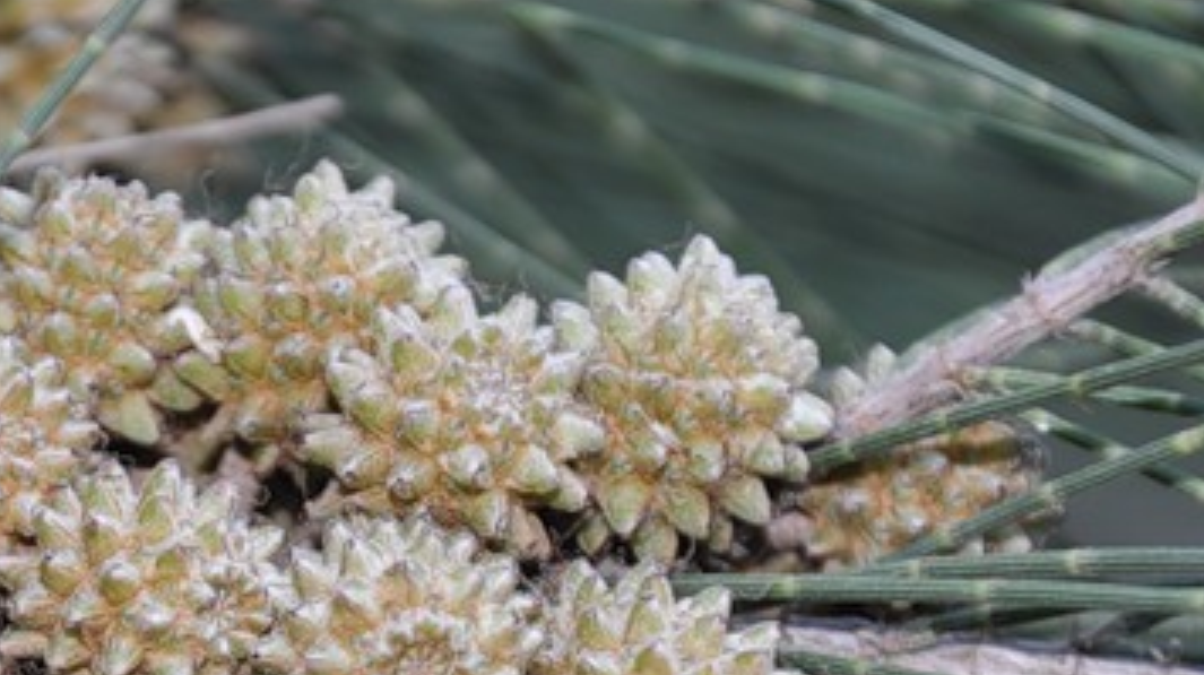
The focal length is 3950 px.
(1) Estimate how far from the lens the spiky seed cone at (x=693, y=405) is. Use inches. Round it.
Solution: Approx. 7 in.
